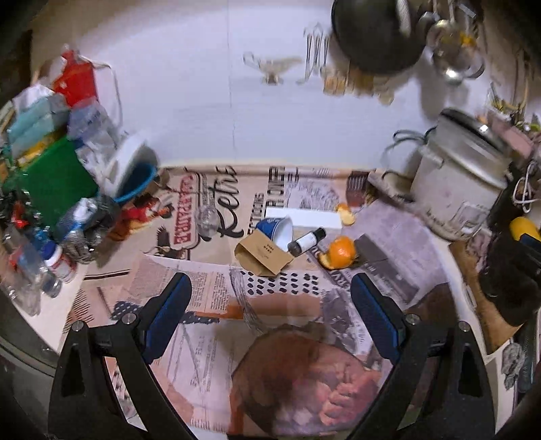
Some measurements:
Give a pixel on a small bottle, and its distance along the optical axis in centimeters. x=306, y=241, 37.3 cm
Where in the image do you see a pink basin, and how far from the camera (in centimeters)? There isn't a pink basin in this view.
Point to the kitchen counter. x=443, y=250
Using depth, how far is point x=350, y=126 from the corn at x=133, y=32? I can't find the corn in this picture.
